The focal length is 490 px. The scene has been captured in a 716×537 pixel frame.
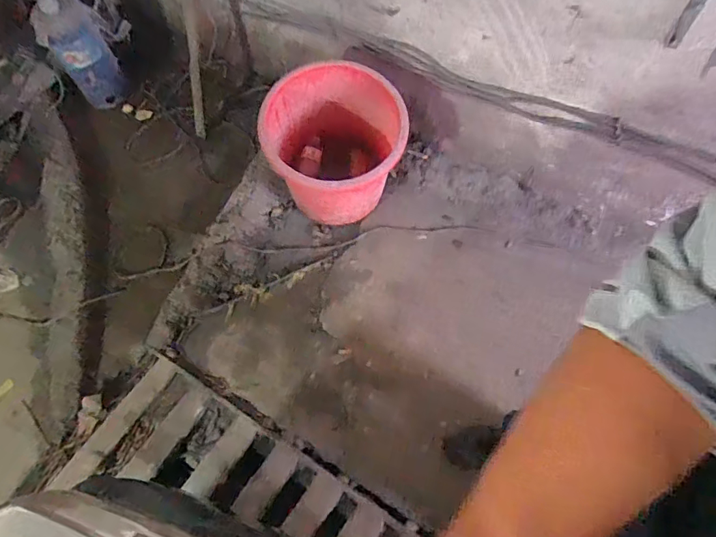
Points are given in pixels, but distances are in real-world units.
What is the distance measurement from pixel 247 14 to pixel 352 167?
2.021 feet

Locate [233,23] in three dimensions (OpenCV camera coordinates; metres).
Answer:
(-0.418, -0.822, 1.641)

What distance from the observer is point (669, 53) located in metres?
0.990

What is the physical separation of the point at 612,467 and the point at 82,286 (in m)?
1.520

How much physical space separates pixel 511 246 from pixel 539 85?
1.468ft

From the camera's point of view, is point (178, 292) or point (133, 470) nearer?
point (133, 470)

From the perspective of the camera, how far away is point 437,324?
137.7 centimetres

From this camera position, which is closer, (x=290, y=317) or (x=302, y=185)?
(x=302, y=185)

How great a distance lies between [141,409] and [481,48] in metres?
1.274

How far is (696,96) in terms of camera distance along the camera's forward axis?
3.315ft

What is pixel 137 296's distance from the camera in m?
1.366

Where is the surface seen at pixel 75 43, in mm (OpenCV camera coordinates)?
(-928, -739, 1604)

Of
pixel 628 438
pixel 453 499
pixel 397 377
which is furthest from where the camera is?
pixel 397 377

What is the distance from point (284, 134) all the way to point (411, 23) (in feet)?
1.490

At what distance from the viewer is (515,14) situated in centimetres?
110.4

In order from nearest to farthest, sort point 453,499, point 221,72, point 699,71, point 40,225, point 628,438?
point 628,438 < point 699,71 < point 453,499 < point 40,225 < point 221,72

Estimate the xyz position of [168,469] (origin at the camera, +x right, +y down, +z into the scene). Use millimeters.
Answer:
(-474, 503, 1223)

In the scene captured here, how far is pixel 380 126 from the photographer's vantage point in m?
1.410

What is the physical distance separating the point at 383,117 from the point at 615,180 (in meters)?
0.649

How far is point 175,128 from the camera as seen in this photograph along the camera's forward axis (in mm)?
1798

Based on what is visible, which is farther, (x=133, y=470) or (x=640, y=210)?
(x=640, y=210)

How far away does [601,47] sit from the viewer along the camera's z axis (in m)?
1.076

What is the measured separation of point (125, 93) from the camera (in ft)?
5.850
